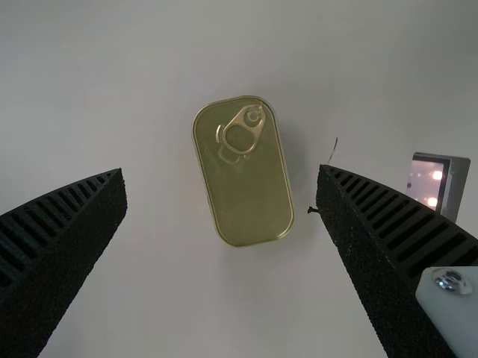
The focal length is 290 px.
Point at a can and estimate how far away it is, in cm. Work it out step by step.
Pixel: (251, 186)
Edges: (227, 99), (261, 243)
Size in pixels = sqrt((261 - 227)^2 + (243 - 99)^2) = 148 px
Physical size ≈ 10.1 cm
Depth = focal length * physical size / size in pixels = 290 * 10.1 / 148 = 19.8 cm
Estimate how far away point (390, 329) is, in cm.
7.1
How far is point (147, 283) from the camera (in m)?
0.26
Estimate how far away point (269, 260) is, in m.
0.26
